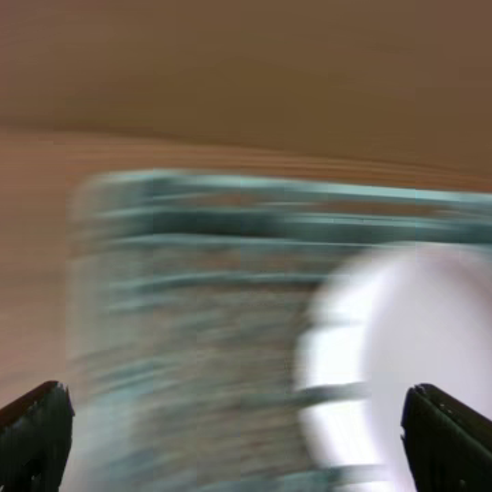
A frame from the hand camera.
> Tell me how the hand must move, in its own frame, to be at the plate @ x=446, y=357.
194 mm to the right, then 197 mm down, then 262 mm forward
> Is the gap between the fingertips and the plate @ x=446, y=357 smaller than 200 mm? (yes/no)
No
